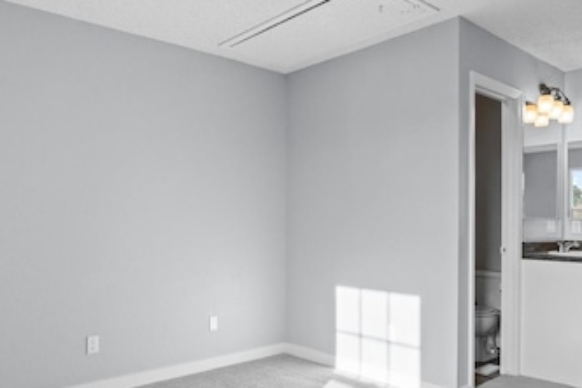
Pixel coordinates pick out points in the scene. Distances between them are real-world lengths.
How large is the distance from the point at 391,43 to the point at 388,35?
7 cm

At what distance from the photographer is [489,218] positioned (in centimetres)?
456

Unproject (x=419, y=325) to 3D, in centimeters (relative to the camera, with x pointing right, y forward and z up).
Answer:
(89, 370, -90)

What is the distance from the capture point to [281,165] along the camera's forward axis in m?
4.91

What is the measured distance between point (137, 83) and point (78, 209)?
39.5 inches

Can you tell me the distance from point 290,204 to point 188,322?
135cm

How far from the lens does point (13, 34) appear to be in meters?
3.52

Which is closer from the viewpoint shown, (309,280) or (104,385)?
(104,385)

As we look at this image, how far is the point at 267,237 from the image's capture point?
477 centimetres

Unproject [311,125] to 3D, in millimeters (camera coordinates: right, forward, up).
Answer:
(178, 4689, 569)

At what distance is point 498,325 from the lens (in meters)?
4.32

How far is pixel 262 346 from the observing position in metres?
4.67

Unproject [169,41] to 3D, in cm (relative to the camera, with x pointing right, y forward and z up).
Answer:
(-89, 420, 112)

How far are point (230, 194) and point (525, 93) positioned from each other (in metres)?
2.46

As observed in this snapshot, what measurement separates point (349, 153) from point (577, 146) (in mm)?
2066

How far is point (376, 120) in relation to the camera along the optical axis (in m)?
4.11

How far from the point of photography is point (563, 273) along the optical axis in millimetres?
3872

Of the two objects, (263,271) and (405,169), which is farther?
(263,271)

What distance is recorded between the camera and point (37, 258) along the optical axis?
11.6 ft

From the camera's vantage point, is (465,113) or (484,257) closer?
(465,113)

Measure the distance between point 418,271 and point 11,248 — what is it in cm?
261
